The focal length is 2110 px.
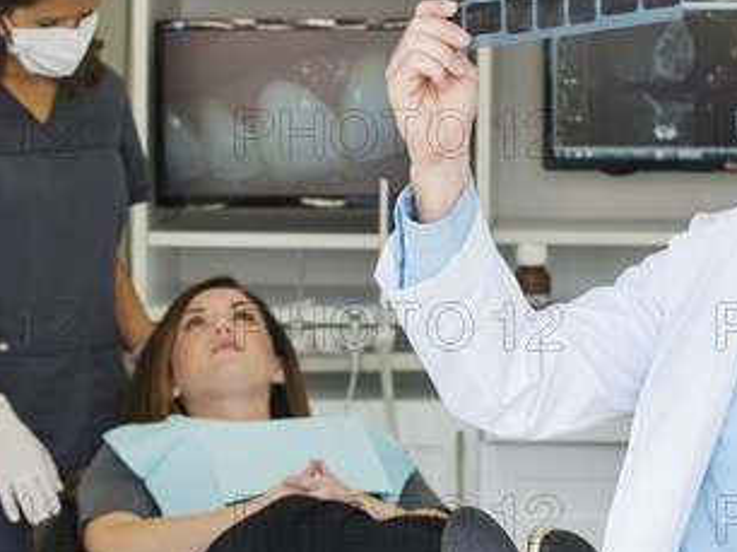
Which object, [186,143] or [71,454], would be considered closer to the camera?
[71,454]

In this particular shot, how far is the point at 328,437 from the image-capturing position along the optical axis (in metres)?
2.73

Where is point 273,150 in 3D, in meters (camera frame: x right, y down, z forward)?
(-0.18, -0.23, 3.92)

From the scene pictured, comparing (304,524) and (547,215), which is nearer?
(304,524)

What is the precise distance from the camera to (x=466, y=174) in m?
1.77

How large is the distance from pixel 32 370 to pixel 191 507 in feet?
1.00

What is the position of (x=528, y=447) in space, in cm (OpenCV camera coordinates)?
(28, 30, 369)

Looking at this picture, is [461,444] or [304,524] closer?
[304,524]

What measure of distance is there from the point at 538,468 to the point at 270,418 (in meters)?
0.94

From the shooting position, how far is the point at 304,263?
4.21m

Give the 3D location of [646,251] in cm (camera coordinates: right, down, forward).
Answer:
(55, -5, 415)

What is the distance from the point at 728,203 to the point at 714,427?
235 cm

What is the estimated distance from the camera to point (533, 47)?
13.5 feet

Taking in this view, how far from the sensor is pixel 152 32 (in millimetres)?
3799

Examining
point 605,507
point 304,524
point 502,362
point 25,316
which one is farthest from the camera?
point 605,507

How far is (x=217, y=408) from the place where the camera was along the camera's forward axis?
9.15ft

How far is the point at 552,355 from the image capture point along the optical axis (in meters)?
1.93

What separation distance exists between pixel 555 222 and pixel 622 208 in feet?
0.63

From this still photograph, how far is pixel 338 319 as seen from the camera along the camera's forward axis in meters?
3.73

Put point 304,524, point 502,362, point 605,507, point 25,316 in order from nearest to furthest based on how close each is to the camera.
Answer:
1. point 502,362
2. point 304,524
3. point 25,316
4. point 605,507

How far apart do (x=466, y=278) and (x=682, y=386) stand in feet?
0.74

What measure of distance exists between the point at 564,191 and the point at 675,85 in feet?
1.13

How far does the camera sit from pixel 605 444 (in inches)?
146
